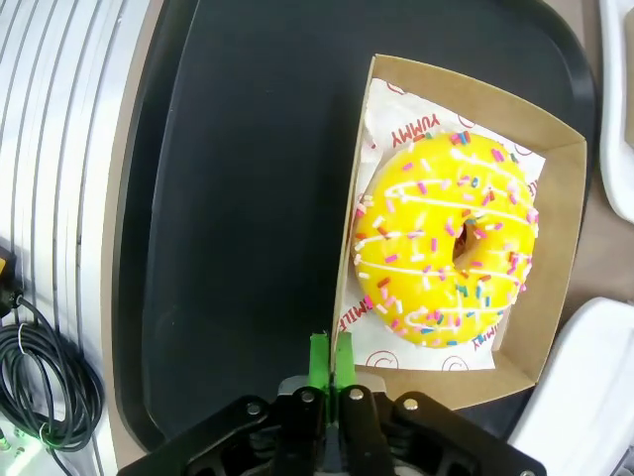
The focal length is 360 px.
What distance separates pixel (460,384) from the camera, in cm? 16.9cm
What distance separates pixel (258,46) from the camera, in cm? 15.4cm
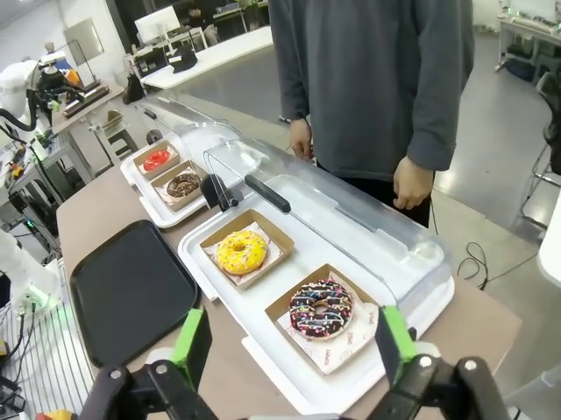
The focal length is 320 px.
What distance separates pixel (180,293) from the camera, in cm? 56.2cm
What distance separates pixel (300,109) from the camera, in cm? 85.0cm
